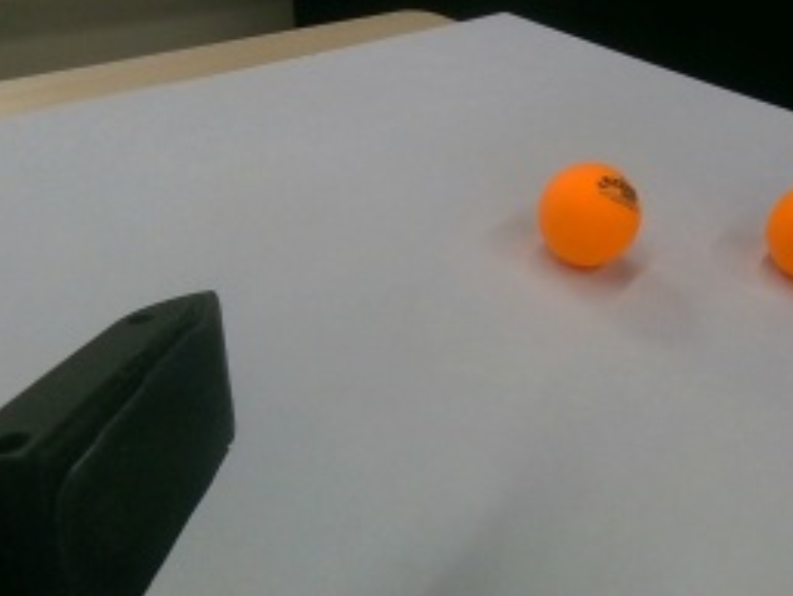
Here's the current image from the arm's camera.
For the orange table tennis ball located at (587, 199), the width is 0.038 metres.
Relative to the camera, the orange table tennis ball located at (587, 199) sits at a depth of 0.246 metres.
